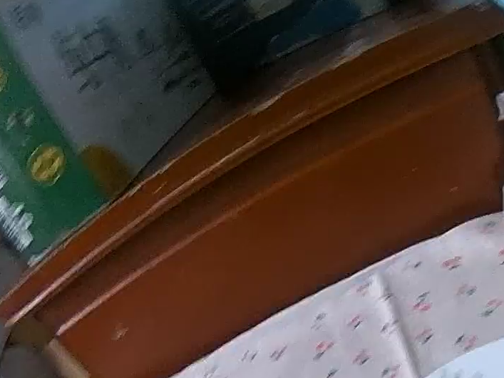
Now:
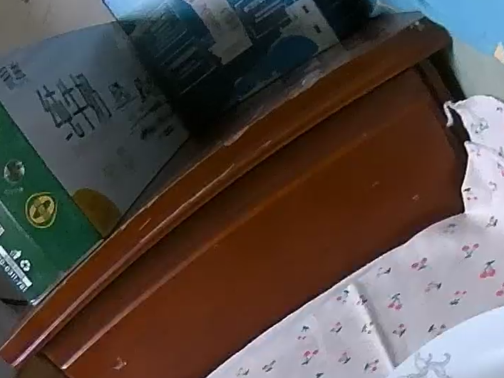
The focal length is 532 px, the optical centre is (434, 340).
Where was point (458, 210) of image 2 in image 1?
[498, 207]
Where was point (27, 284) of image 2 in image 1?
[25, 243]
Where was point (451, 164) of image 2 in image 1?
[496, 157]
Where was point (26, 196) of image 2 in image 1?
[31, 148]
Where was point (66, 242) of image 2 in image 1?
[71, 201]
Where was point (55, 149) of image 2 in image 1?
[68, 99]
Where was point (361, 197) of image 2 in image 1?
[396, 183]
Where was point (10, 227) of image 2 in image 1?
[12, 179]
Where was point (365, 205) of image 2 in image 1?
[399, 192]
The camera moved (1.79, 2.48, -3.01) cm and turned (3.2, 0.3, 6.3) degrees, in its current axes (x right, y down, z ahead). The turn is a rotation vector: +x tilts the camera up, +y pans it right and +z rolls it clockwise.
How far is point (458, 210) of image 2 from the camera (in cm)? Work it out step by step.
In image 1: (498, 207)
Lens distortion: small
Corrected for the turn = (498, 207) rotated by (-3.2, -0.3, -6.3) degrees = (481, 232)
Disparity in x = 481 - 458 = 23 px
Pixels from centre = 481 - 434 = 47 px
Depth = (focal length * move right - pixels from centre * move ahead) / disparity = (532 * 1.79 - 47 * (-3.01)) / 23 = (952.28 - (-141.47)) / 23 = 1093.75 / 23 = 47.6 cm
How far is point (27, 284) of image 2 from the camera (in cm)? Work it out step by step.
In image 1: (25, 243)
Lens distortion: too large to triangulate
Depth ~ 37.2 cm
